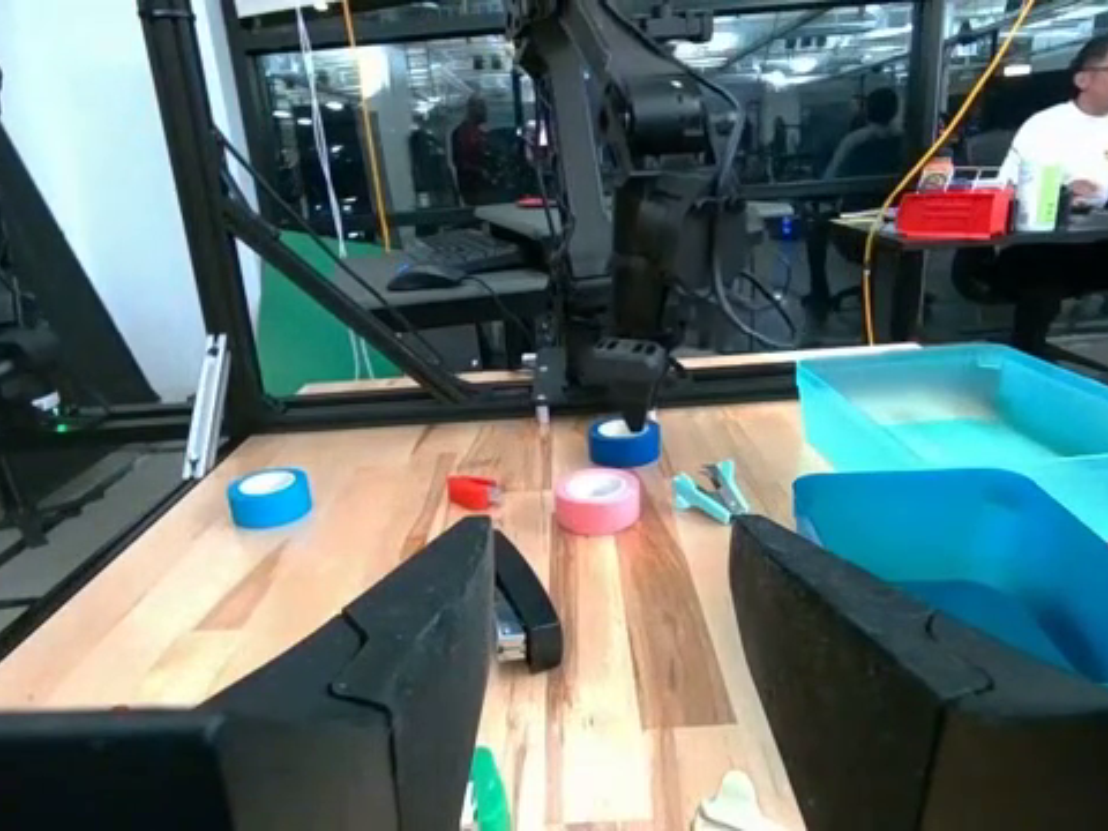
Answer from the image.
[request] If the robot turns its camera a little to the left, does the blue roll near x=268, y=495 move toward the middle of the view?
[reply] Yes.
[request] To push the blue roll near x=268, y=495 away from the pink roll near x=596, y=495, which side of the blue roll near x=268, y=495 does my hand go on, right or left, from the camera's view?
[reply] Right.
